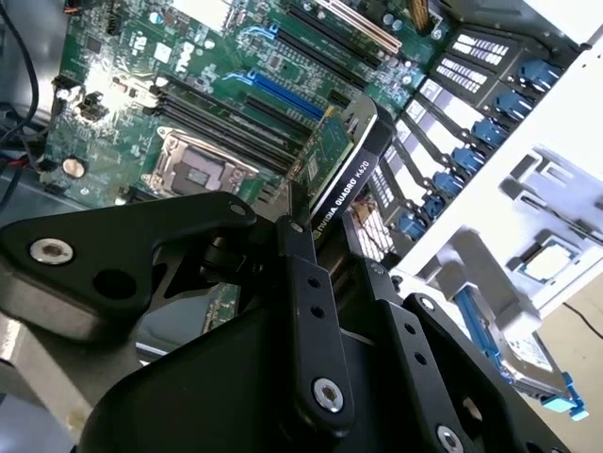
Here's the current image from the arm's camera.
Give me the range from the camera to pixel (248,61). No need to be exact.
13 inches
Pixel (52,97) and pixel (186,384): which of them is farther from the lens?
pixel (52,97)
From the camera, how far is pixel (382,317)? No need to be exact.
4 inches
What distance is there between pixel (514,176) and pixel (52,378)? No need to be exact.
16 inches
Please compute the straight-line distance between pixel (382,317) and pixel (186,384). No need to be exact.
2 inches
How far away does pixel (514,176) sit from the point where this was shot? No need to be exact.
14 inches
